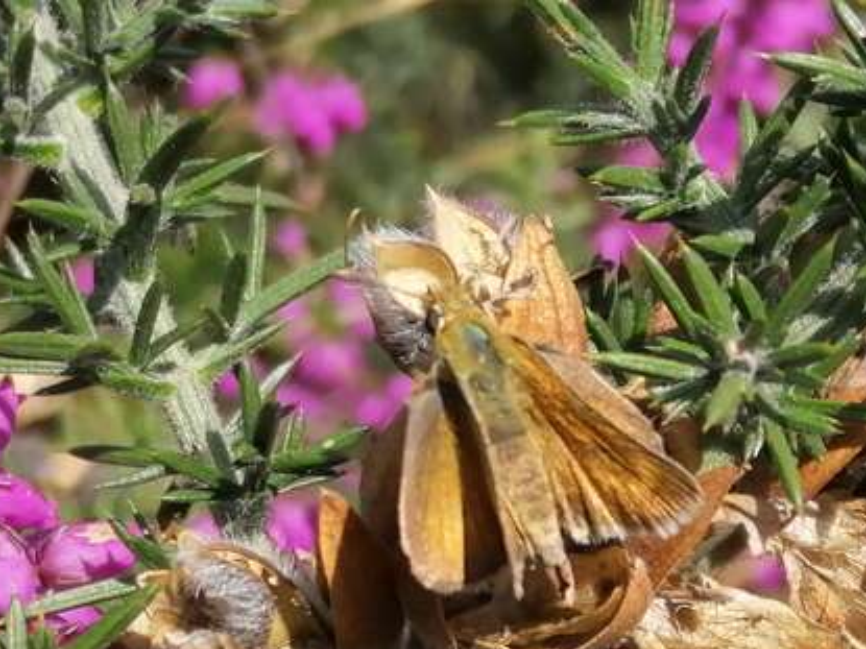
What is the depth value of the green stem located at (119, 291)?
Options: 82 mm | 130 mm
Answer: 130 mm
